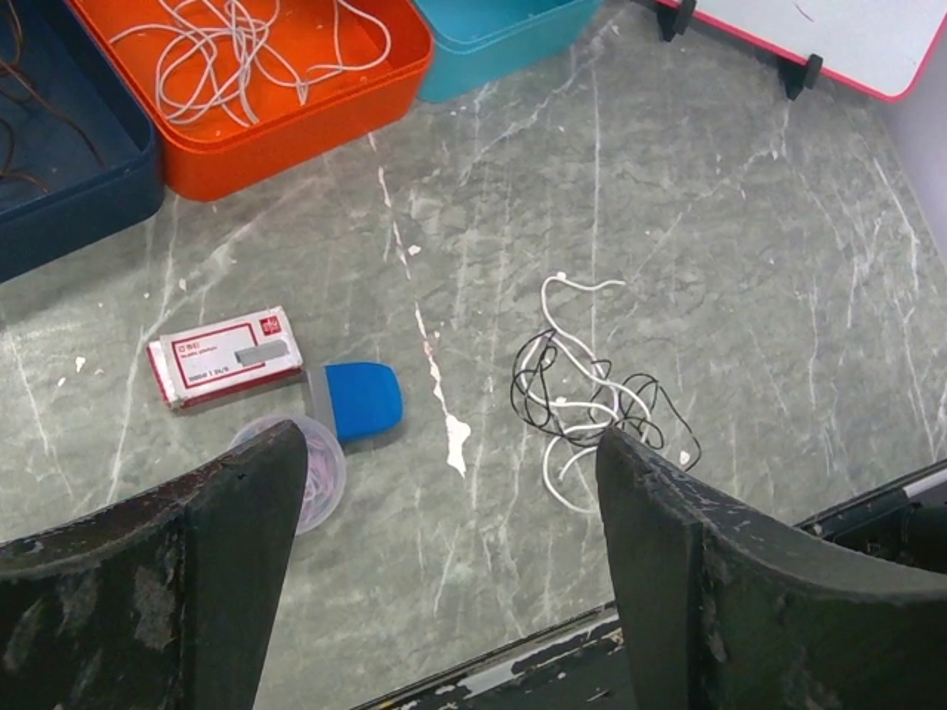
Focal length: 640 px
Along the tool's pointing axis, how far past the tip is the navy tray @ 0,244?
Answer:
14.8 centimeters.
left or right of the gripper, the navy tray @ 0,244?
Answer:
Left.
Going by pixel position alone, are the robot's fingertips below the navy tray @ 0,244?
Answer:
Yes.
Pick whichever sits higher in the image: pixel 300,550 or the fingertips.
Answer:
The fingertips.
